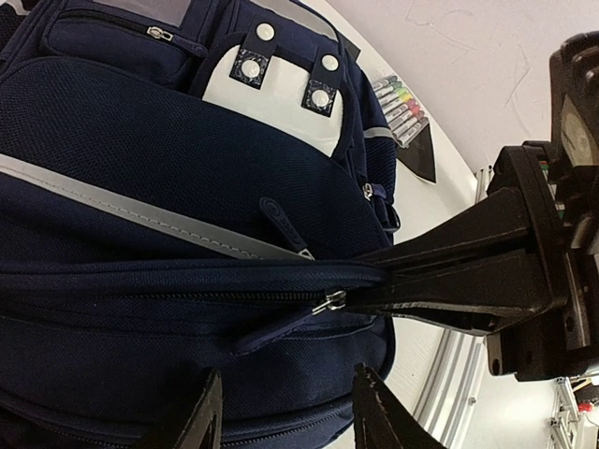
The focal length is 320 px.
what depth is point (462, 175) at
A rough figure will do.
533 mm.
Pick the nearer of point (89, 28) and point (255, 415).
The nearer one is point (255, 415).
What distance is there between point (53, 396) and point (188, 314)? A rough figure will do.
About 58 mm, straight-line.
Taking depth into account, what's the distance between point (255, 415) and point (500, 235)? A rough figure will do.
Around 111 mm, point to point.
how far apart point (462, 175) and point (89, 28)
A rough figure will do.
About 592 mm, straight-line.
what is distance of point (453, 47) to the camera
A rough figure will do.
The camera is 478 mm from point (453, 47).
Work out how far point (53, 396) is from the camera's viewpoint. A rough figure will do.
It's roughly 73 mm from the lens.
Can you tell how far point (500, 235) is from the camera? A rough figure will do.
Approximately 98 mm.
